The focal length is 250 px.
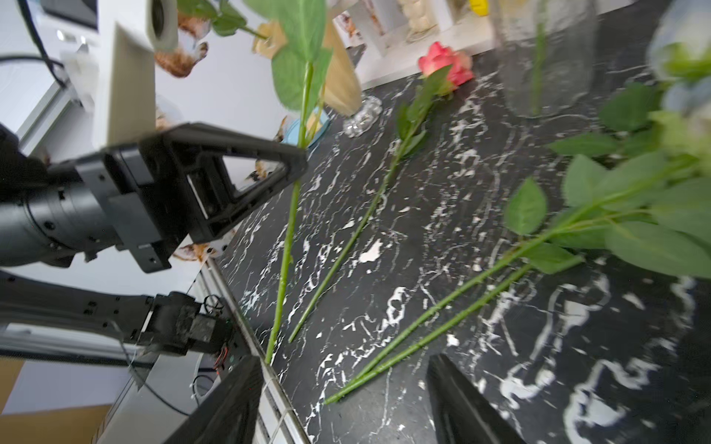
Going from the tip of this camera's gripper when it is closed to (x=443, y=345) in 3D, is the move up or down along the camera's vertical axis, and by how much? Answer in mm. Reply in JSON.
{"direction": "down", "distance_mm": 62}

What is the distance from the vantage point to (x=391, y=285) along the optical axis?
1.041 feet

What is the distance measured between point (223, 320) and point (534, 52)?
595 mm

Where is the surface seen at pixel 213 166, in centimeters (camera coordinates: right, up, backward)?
(-9.6, 4.0, -18.3)

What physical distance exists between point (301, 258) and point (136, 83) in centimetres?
34.2

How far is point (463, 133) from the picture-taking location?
349mm

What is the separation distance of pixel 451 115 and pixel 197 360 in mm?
656

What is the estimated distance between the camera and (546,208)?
9.07 inches

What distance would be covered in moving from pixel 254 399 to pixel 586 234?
0.261 metres

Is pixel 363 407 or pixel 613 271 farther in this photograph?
pixel 363 407

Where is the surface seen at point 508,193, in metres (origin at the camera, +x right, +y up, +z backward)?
(0.181, 0.032, -0.274)

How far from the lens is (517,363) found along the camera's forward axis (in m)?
0.209

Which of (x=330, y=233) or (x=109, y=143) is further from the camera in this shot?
(x=330, y=233)

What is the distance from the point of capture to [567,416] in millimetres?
179

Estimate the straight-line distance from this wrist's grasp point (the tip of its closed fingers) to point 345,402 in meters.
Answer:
0.240

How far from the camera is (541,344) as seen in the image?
204 millimetres

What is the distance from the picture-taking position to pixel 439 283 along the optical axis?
0.279 m

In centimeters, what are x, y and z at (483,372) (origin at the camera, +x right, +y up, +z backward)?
(12.3, -12.2, -22.0)

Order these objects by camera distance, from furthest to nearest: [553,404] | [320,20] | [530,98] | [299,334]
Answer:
[299,334]
[530,98]
[553,404]
[320,20]

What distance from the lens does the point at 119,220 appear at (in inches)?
5.69

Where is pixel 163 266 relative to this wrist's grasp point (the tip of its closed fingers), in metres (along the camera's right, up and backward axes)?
(-0.115, 0.026, -0.062)

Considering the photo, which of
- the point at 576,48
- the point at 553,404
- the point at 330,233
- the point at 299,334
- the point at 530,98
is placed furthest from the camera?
the point at 330,233

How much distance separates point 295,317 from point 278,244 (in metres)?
0.178

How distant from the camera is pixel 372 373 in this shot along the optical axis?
273 millimetres

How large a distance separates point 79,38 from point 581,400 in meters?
0.384

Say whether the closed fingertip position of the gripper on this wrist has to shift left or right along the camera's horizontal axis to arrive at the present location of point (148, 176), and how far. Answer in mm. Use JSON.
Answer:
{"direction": "left", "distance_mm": 111}

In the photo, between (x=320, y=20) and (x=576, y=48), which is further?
(x=576, y=48)
